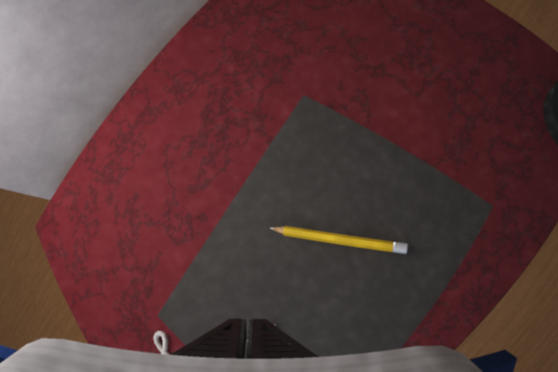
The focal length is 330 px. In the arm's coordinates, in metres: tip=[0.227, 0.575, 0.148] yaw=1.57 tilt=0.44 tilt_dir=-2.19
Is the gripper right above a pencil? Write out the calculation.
Pencil: pixel (342, 239)
Spot straight below the gripper: (339, 280)
Gap right in the image ≈ 0.005 m
Gap up in the image ≈ 0.041 m
Image right, in the arm's axes = (cos(yaw), sin(yaw)) = (cos(1.57), sin(1.57)) = (0.001, 1.000)
Image up, in the arm's axes = (-sin(yaw), cos(yaw)) = (-1.000, 0.001)
Move = gap right * image right + gap up * image up = 0.005 * (0.001, 1.000) + 0.041 * (-1.000, 0.001) = (-0.041, 0.005) m
Target = tip + move = (0.227, 0.575) + (-0.041, 0.005) = (0.186, 0.580) m
Length of the move = sqrt((-0.041)^2 + 0.005^2) = 0.041 m
Lined up (within 0.02 m)? 0.041 >= 0.02, so no
